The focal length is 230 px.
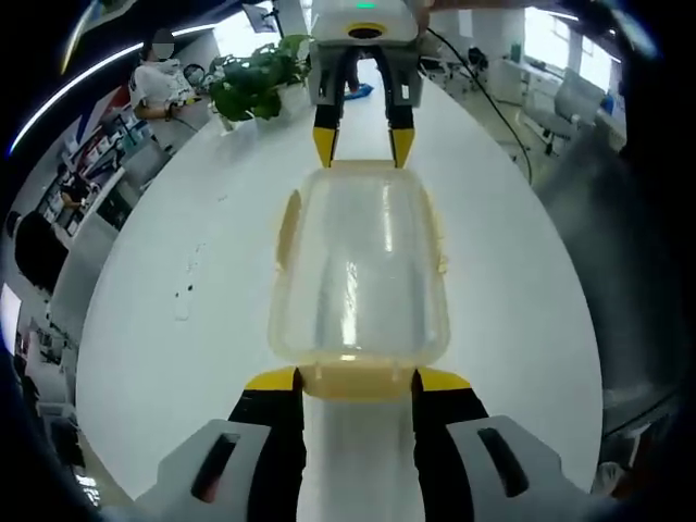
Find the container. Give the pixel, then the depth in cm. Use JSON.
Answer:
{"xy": [360, 266], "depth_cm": 19.7}

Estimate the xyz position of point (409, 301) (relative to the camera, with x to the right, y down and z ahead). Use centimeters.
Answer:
(4.5, 3.4, 18.4)

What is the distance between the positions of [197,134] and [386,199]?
3.858 ft

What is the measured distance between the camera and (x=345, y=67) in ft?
0.49

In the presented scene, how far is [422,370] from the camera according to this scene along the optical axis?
0.318ft

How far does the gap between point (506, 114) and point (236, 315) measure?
338.1cm

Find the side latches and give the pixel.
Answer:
(289, 222)

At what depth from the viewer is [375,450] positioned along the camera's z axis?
162 mm

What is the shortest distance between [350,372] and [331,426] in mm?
132

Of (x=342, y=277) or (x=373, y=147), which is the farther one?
(x=373, y=147)

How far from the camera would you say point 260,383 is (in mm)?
85

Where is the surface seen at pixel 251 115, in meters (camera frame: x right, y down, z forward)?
(-0.310, -0.434, 0.544)

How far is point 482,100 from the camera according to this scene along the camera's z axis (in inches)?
91.81

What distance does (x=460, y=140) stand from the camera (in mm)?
410

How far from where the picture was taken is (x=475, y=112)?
82.15 inches

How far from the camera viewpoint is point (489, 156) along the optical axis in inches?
14.69

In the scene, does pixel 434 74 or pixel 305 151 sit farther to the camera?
pixel 434 74

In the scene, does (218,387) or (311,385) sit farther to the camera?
(218,387)

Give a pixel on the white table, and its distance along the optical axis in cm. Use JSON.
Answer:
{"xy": [164, 282], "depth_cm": 31.8}

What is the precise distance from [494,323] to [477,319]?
0.068 ft
